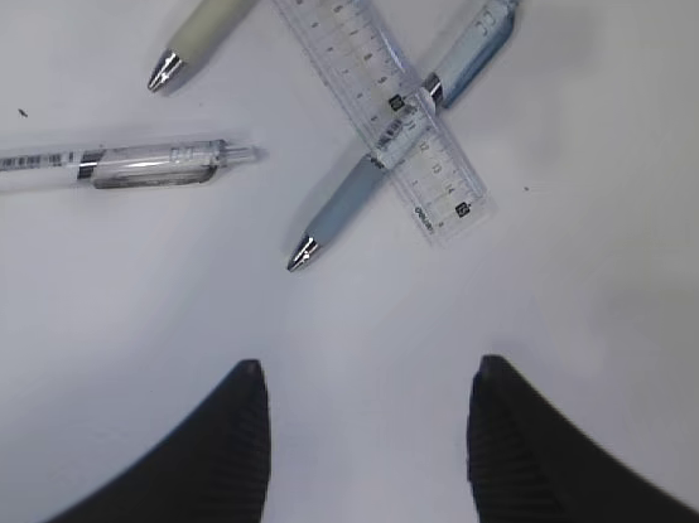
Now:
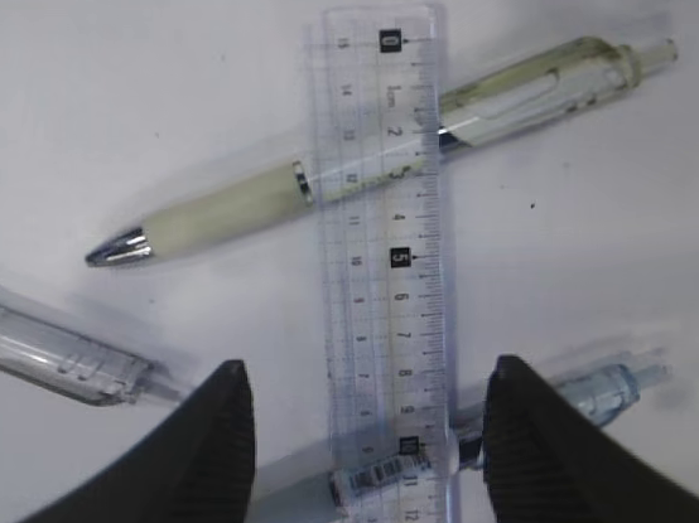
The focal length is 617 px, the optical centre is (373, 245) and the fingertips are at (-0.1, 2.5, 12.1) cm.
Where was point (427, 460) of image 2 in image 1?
[412, 107]
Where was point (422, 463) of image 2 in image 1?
[410, 110]
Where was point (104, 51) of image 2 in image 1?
out of view
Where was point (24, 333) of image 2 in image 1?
[138, 154]
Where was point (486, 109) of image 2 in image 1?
out of view
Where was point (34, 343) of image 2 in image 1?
[148, 155]
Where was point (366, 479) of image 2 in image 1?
[384, 139]
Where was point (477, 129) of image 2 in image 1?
out of view
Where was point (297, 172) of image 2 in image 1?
out of view
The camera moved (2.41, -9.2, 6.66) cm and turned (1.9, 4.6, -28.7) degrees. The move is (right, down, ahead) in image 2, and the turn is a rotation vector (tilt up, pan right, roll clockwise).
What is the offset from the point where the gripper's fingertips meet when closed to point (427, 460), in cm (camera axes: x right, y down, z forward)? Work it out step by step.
Match in image 1: (412, 107)
Lens distortion: small
With the camera's turn undone = (412, 107) rotated by (-1.9, -4.6, 28.7) degrees = (420, 151)
Parallax in y = 151 - 460 = -309 px
Pixels from centre = 151 - 245 = -94 px
Depth = (focal length * move down - pixels from centre * move ahead) / parallax = (617 * (-9.2) - (-94) * 6.66) / (-309) = (-5676.4 - (-626.04)) / (-309) = -5050.36 / (-309) = 16.3 cm
Right of the camera = (x - centre x) * depth / focal length = (427 - 373) * 16.3 / 617 = 1.4 cm
Down from the camera = (y - centre y) * depth / focal length = (460 - 245) * 16.3 / 617 = 5.7 cm
From the fingertips = (right, down, depth) - fingertips = (1.4, 5.7, 16.3) - (-0.1, 2.5, 12.1) = (1.5, 3.2, 4.2) cm
Between the fingers? no
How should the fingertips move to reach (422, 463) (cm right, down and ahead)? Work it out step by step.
Match in image 1: (410, 110)
Lens distortion: small
With the camera's turn undone = (410, 110) rotated by (-1.9, -4.6, 28.7) degrees = (417, 153)
Parallax in y = 153 - 463 = -310 px
Pixels from centre = 153 - 245 = -92 px
Depth = (focal length * move down - pixels from centre * move ahead) / parallax = (617 * (-9.2) - (-92) * 6.66) / (-310) = (-5676.4 - (-612.72)) / (-310) = -5063.68 / (-310) = 16.3 cm
Right of the camera = (x - centre x) * depth / focal length = (422 - 373) * 16.3 / 617 = 1.3 cm
Down from the camera = (y - centre y) * depth / focal length = (463 - 245) * 16.3 / 617 = 5.8 cm
From the fingertips = (right, down, depth) - fingertips = (1.3, 5.8, 16.3) - (-0.1, 2.5, 12.1) = (1.4, 3.3, 4.2) cm
Between the fingers? no
